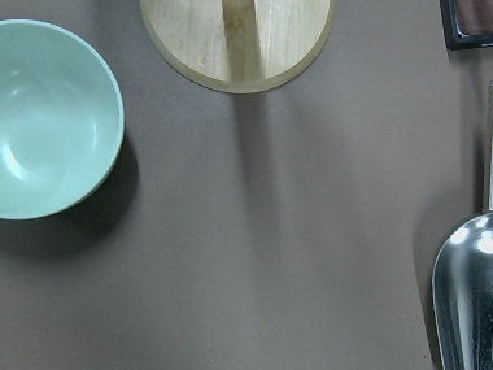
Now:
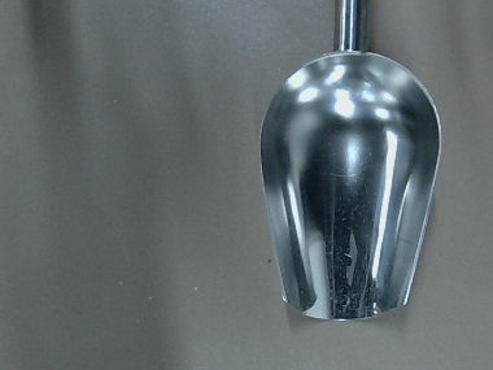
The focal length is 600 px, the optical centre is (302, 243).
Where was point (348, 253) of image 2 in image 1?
[489, 351]
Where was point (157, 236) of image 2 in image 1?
[342, 336]
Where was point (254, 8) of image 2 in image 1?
[412, 164]
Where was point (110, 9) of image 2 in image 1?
[306, 164]
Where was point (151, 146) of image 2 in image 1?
[337, 267]
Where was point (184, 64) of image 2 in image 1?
[361, 206]
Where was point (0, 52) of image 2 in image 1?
[224, 196]
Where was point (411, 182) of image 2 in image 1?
out of view
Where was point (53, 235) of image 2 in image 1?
[265, 336]
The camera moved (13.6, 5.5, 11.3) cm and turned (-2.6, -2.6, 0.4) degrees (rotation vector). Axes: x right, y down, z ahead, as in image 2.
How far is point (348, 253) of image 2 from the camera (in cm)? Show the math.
Match in image 1: (489, 351)
Lens distortion: small
Corrected for the turn = (489, 351) rotated by (2.6, 2.6, -0.4) degrees = (519, 323)
Shift in x = 519 - 348 = 171 px
Pixels from centre = 519 - 302 = 217 px
Depth = (focal length * move right - pixels from centre * move ahead) / shift = (600 * 13.6 - 217 * 11.3) / 171 = (8160 - 2452.1) / 171 = 5707.9 / 171 = 33.4 cm
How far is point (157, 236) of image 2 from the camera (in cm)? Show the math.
Match in image 1: (342, 336)
Lens distortion: small
Corrected for the turn = (342, 336) rotated by (2.6, 2.6, -0.4) degrees = (370, 308)
Shift in x = 370 - 157 = 213 px
Pixels from centre = 370 - 302 = 68 px
Depth = (focal length * move right - pixels from centre * move ahead) / shift = (600 * 13.6 - 68 * 11.3) / 213 = (8160 - 768.4) / 213 = 7391.6 / 213 = 34.7 cm
